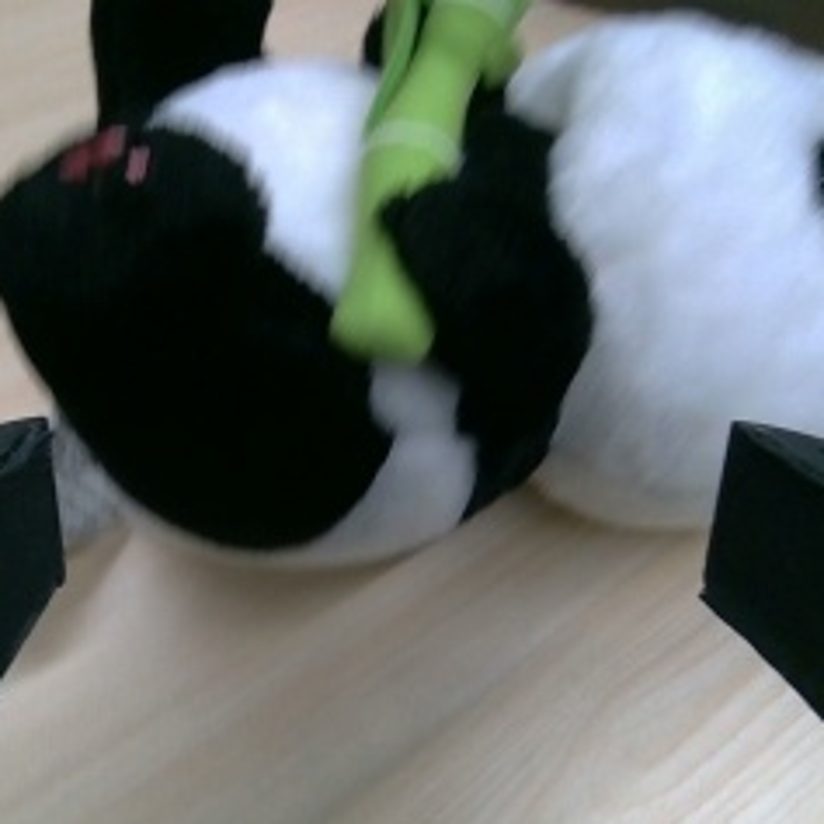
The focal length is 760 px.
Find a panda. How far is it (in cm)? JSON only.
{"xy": [283, 450], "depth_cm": 14.3}
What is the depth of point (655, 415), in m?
0.160
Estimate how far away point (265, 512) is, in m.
0.151
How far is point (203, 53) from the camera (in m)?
0.191
